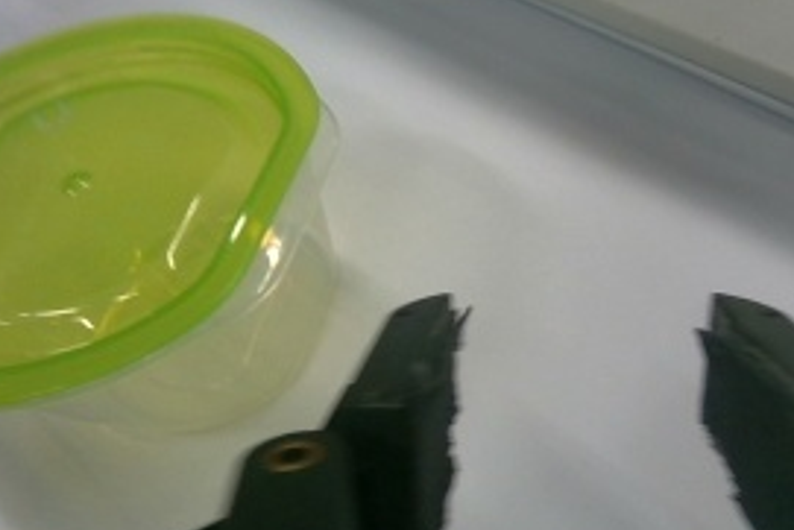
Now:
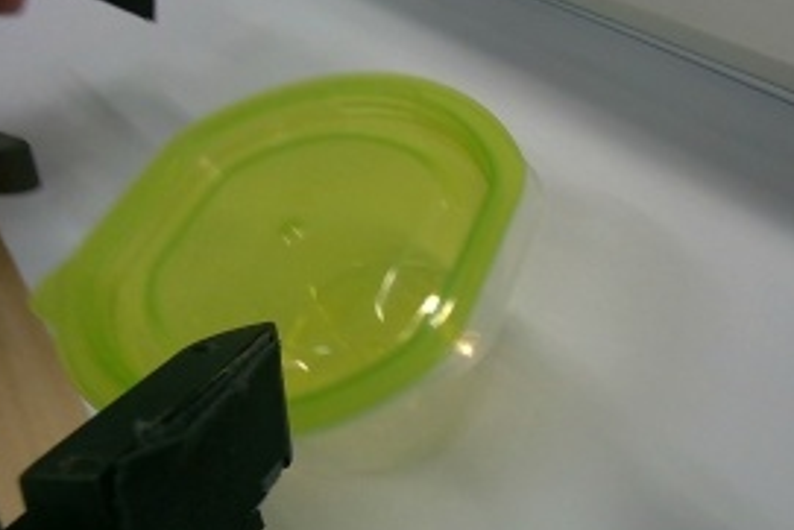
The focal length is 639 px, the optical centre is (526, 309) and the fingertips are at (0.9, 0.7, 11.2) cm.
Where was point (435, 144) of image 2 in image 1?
[234, 88]
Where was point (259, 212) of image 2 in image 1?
[41, 165]
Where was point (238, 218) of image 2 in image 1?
[18, 172]
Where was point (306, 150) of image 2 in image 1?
[96, 99]
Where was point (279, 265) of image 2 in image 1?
[63, 220]
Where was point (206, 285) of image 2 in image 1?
out of view
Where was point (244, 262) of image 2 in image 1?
[25, 218]
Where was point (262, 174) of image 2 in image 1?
[47, 125]
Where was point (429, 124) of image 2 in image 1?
[229, 67]
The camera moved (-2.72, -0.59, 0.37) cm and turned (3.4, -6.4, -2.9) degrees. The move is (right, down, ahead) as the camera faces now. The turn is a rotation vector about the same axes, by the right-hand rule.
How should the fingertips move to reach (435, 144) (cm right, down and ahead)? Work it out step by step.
Same point in image 1: (234, 88)
Lens distortion: small
With the camera's turn undone = (234, 88) rotated by (-3.4, 6.4, 2.9) degrees = (331, 126)
Parallax in x = 331 - 435 = -104 px
Pixels from centre = 331 - 526 = -195 px
Depth = (focal length * move right - pixels from centre * move ahead) / parallax = (639 * (-2.72) - (-195) * 0.37) / (-104) = (-1738.08 - (-72.15)) / (-104) = -1665.93 / (-104) = 16.0 cm
Right of the camera = (x - centre x) * depth / focal length = (435 - 526) * 16.0 / 639 = -2.3 cm
Down from the camera = (y - centre y) * depth / focal length = (144 - 309) * 16.0 / 639 = -4.1 cm
Offset = (right, down, depth) - fingertips = (-2.3, -4.1, 16.0) - (0.9, 0.7, 11.2) = (-3.2, -4.8, 4.8) cm
If I closed now, would that point be between the fingertips? no
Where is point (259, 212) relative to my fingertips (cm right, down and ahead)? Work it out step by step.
Same point in image 1: (41, 165)
Lens distortion: small
With the camera's turn undone = (41, 165) rotated by (-3.4, 6.4, 2.9) degrees = (156, 193)
Parallax in x = 156 - 259 = -103 px
Pixels from centre = 156 - 526 = -370 px
Depth = (focal length * move right - pixels from centre * move ahead) / parallax = (639 * (-2.72) - (-370) * 0.37) / (-103) = (-1738.08 - (-136.9)) / (-103) = -1601.18 / (-103) = 15.5 cm
Right of the camera = (x - centre x) * depth / focal length = (259 - 526) * 15.5 / 639 = -6.5 cm
Down from the camera = (y - centre y) * depth / focal length = (212 - 309) * 15.5 / 639 = -2.4 cm
Offset = (right, down, depth) - fingertips = (-6.5, -2.4, 15.5) - (0.9, 0.7, 11.2) = (-7.4, -3.1, 4.3) cm
If I closed now, would that point be between the fingertips? no
